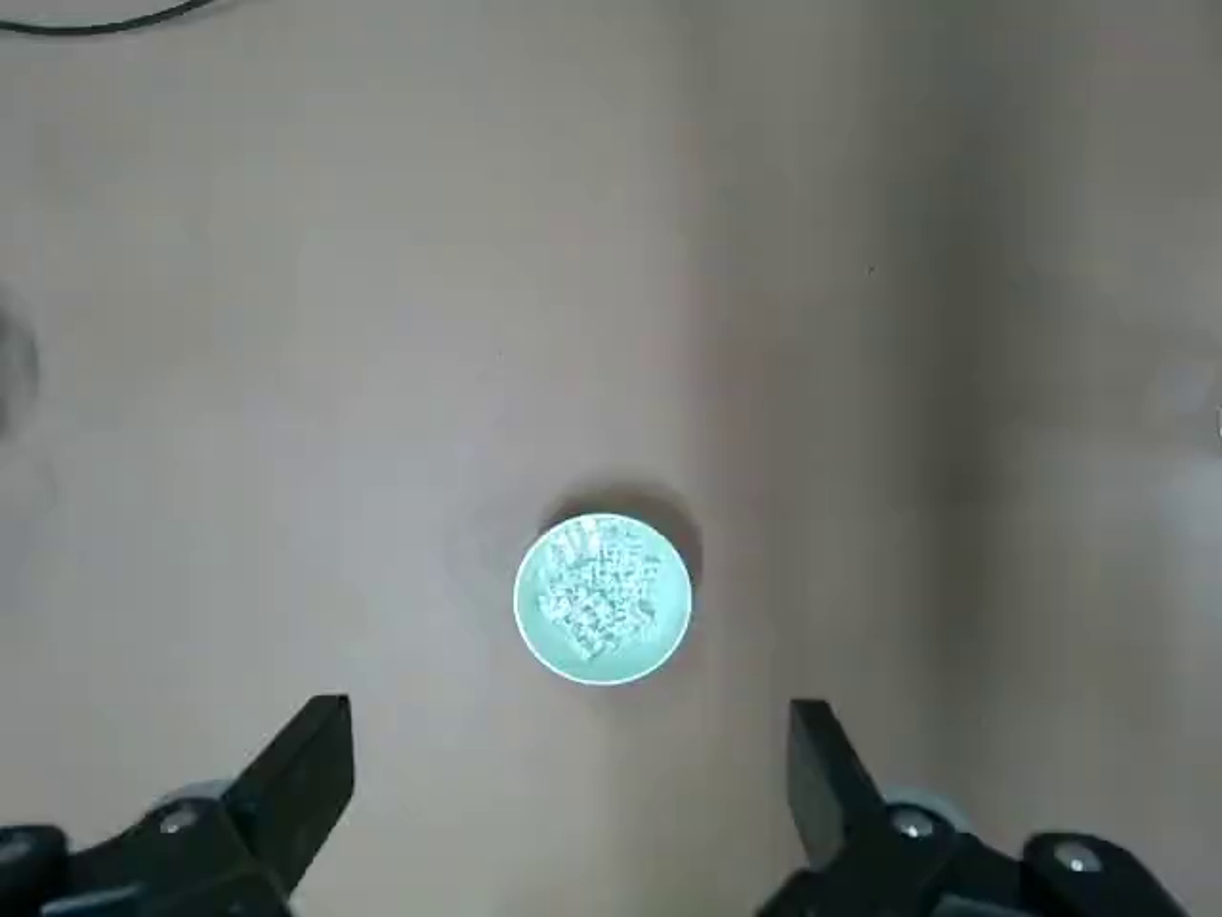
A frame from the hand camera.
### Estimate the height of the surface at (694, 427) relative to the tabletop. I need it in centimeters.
0.0

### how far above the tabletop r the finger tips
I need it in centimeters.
45.2

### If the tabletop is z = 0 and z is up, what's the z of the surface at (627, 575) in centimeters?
1.8

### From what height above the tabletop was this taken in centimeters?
60.0

